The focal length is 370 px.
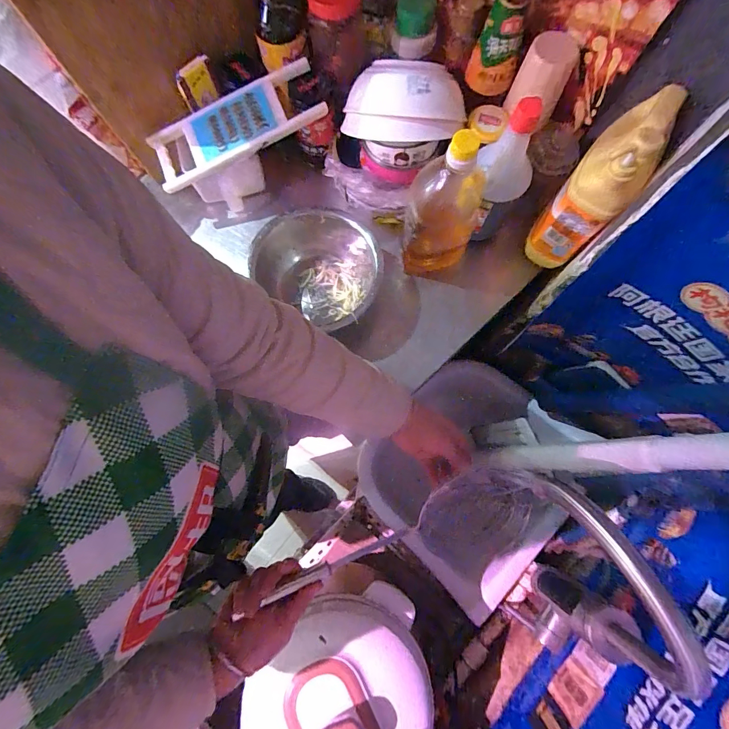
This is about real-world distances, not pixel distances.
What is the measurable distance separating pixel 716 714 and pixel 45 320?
59.6 cm

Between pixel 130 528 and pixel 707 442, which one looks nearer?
pixel 130 528

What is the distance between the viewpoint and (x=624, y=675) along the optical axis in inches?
17.24

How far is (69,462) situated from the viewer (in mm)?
189

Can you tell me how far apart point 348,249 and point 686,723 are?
67.0 cm

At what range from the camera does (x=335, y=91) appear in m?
0.547

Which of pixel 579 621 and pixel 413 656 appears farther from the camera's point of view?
pixel 413 656

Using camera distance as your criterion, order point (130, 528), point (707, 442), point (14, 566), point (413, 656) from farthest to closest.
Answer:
1. point (413, 656)
2. point (707, 442)
3. point (130, 528)
4. point (14, 566)

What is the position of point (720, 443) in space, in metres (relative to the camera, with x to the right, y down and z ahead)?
(0.319, 0.071, 0.332)

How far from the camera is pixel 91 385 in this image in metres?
0.195

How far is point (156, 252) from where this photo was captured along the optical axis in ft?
0.784

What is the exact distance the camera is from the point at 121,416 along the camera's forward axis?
21.0 cm

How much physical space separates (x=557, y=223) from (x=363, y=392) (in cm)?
35.1

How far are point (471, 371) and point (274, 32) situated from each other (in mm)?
686

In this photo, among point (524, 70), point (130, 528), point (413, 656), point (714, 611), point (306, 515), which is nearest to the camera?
point (130, 528)

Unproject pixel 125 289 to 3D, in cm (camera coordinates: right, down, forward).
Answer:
(-12.6, -4.0, 19.5)

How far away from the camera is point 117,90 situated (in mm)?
500

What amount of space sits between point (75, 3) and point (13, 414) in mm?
551

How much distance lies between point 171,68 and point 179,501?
0.599m

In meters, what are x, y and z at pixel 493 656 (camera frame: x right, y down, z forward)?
(0.226, 0.513, 0.651)

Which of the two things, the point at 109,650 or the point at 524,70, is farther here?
the point at 524,70

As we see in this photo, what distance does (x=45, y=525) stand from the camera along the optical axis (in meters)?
0.183

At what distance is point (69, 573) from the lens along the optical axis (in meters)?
0.196
